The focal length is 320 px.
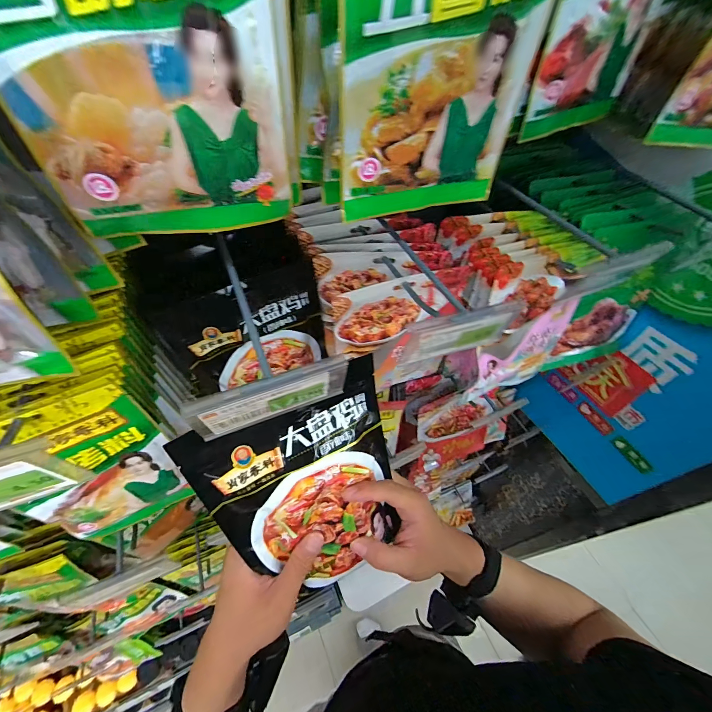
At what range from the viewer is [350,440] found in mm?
280

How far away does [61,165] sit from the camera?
0.16m

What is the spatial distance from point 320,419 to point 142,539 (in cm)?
41.7

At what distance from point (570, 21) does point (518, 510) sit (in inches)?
42.50

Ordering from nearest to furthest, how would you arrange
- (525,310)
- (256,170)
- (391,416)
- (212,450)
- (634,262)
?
(256,170) < (212,450) < (634,262) < (525,310) < (391,416)

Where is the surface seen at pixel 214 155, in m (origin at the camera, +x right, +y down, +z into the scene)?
(-0.078, -0.111, 0.177)

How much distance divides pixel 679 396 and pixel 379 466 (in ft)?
1.63

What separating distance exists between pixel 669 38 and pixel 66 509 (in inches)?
25.77

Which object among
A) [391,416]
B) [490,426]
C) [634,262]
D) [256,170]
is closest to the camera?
[256,170]

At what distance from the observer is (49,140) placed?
0.15 meters

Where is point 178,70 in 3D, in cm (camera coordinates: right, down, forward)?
(-8.3, -13.4, 15.1)

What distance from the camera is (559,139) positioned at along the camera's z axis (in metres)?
0.38

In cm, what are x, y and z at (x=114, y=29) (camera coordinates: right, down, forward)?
(-10.3, -13.9, 13.7)

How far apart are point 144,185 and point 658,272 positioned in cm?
61.3

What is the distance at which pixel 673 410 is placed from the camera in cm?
49.9

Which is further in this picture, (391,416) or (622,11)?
(391,416)

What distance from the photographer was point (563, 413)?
0.69 metres

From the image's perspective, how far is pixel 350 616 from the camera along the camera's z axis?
47.13 inches

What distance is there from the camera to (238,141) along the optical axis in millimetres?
178

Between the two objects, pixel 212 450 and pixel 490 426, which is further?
pixel 490 426

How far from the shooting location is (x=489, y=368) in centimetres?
40.8

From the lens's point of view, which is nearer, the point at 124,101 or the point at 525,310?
the point at 124,101

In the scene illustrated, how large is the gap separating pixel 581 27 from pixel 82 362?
1.464 feet
